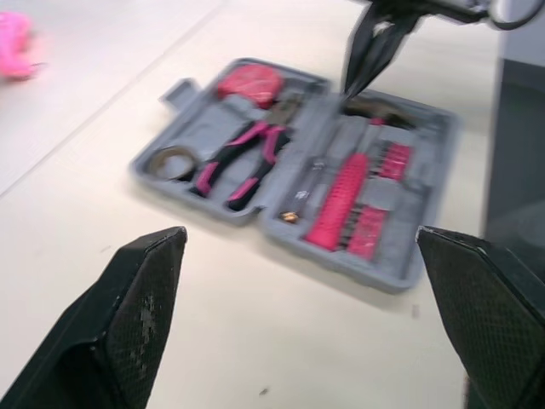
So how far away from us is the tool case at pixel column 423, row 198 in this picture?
about 0.275 metres
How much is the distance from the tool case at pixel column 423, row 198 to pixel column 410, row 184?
about 0.015 metres
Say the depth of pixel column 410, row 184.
about 0.279 metres
